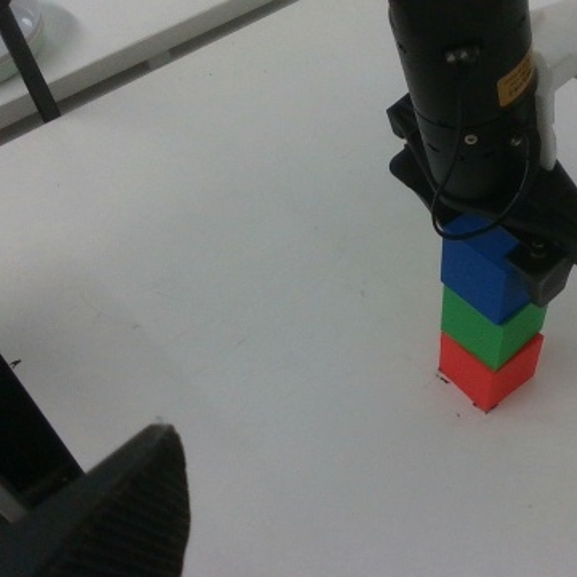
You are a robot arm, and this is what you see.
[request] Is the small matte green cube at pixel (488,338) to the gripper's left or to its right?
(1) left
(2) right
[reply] 2
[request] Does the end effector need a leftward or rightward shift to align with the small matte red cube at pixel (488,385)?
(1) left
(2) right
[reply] 2
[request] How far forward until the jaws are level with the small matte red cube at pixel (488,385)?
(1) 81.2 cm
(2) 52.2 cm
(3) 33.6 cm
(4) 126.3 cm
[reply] 3
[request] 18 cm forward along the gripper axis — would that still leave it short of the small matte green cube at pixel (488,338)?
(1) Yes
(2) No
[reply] 1
